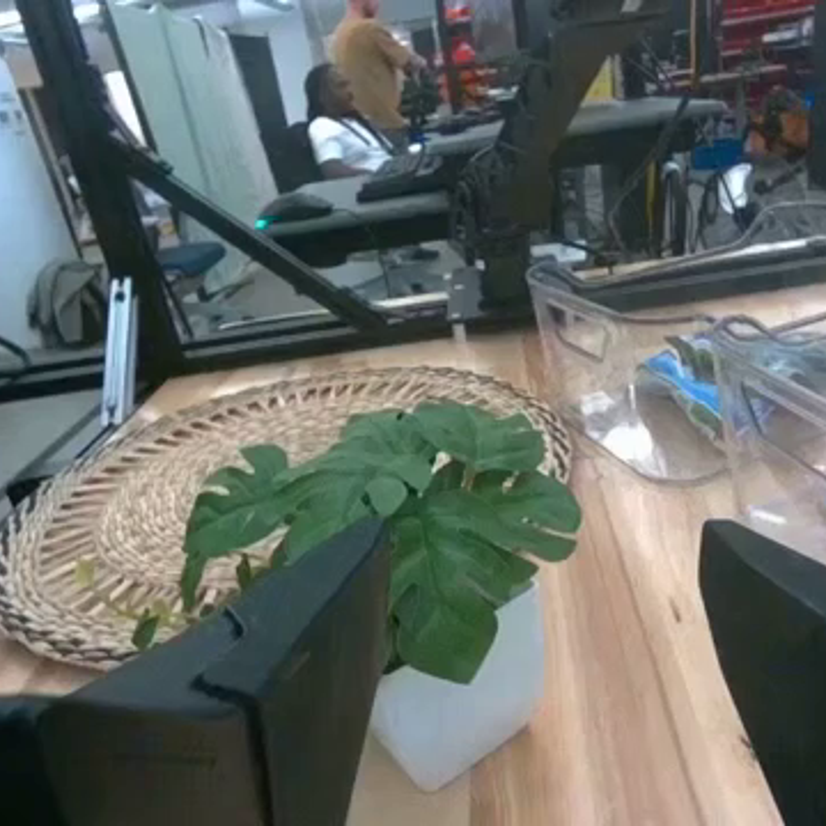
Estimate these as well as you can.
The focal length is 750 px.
the plant located at <432, 469> separation from fingertips (centimetres) ... 12.6
